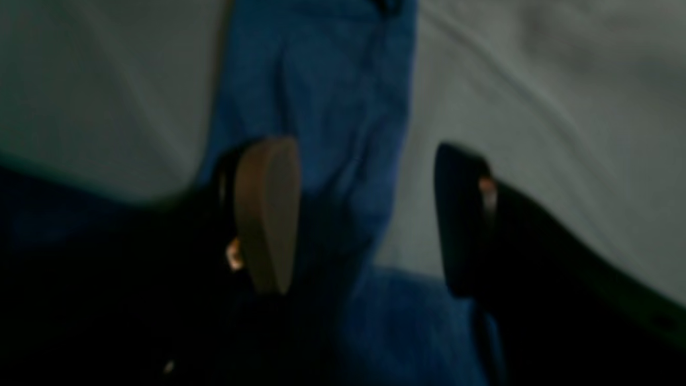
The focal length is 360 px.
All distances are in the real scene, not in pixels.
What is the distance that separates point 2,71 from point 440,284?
28.7 centimetres

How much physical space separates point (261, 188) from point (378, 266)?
87 mm

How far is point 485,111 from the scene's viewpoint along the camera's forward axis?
6.37 inches

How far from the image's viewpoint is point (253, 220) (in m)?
0.08

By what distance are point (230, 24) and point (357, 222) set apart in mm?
131

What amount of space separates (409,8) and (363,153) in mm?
79

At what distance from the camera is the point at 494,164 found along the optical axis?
0.16 metres

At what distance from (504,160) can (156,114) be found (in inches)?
7.09

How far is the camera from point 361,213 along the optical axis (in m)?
0.16

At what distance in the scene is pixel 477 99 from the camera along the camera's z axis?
16.4 cm

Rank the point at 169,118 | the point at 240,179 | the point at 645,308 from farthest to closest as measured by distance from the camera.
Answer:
1. the point at 169,118
2. the point at 240,179
3. the point at 645,308

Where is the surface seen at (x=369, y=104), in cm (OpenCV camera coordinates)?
(1.3, -4.3, 17.4)

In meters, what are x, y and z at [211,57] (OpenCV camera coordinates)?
(-0.071, -0.074, 0.200)

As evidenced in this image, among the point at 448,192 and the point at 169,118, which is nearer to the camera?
the point at 448,192

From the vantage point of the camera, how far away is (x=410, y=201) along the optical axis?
0.534 ft

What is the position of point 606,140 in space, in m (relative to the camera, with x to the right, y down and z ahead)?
(0.112, -0.023, 0.148)

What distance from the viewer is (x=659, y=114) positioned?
145 mm

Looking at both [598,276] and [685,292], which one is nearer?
[598,276]

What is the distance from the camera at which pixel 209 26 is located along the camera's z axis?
8.04 inches

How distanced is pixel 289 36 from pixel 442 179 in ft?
0.43

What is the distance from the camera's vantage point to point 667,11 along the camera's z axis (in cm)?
15.2

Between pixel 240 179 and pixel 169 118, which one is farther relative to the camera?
pixel 169 118

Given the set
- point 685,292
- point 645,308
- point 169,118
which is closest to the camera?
point 645,308
